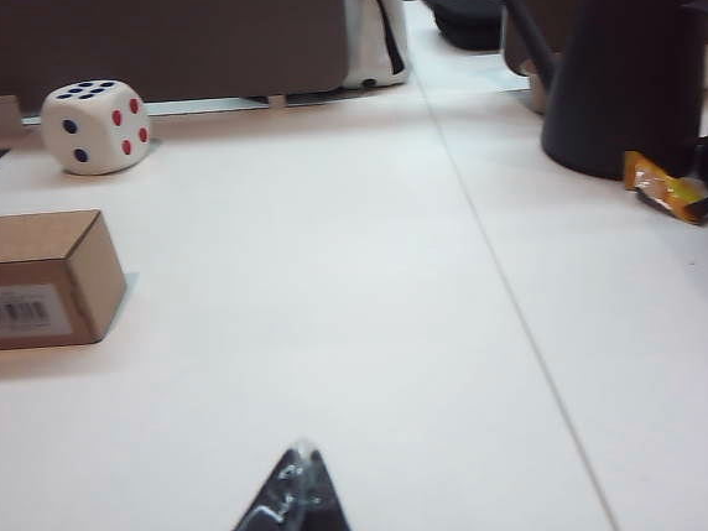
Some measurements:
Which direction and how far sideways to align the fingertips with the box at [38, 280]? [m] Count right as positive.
-0.188
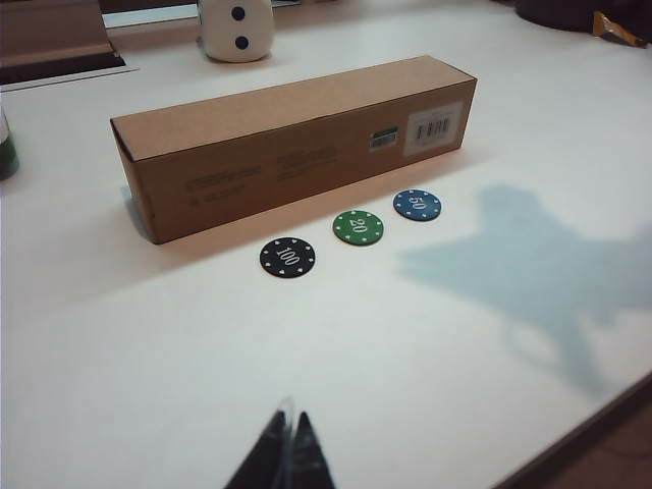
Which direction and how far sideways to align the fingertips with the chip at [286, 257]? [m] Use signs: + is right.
-0.026
